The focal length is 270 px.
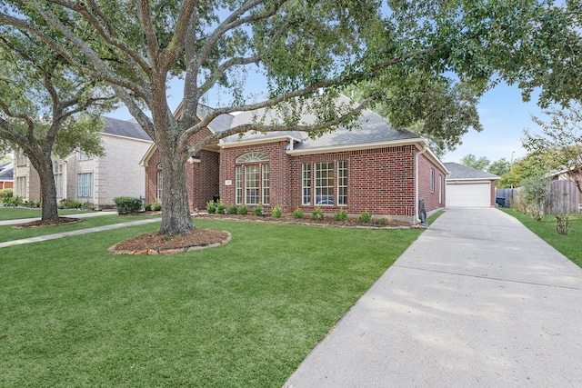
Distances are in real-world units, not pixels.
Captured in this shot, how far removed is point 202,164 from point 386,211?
399 inches

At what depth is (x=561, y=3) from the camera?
550cm

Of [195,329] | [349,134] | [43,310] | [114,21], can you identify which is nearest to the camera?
[195,329]

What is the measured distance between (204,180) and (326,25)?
1035 cm

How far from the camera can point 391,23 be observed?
256 inches

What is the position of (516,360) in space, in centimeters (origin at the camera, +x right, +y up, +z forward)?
(191, -142, 232)

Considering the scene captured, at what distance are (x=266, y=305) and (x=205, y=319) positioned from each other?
28.9 inches

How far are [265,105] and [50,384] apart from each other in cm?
609

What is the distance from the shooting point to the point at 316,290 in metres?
3.85

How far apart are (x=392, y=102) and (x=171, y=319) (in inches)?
320

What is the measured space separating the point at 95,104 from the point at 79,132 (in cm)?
316

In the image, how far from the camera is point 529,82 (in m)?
6.09

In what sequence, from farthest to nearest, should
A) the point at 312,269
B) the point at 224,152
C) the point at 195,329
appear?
the point at 224,152 → the point at 312,269 → the point at 195,329

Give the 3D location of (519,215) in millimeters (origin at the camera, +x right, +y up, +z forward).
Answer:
(12223, -1166, 14555)

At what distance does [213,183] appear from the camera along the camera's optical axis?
52.6 feet

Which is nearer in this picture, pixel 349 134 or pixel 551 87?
pixel 551 87

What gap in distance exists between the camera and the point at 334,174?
11734 millimetres

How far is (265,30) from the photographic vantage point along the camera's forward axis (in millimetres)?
9648

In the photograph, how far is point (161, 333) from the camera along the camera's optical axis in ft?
8.90

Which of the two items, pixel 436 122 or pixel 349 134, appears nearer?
pixel 436 122

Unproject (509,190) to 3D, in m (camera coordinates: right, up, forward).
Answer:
(19.27, 0.32, 24.00)

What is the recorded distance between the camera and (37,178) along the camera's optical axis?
2550 cm

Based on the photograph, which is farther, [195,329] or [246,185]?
[246,185]
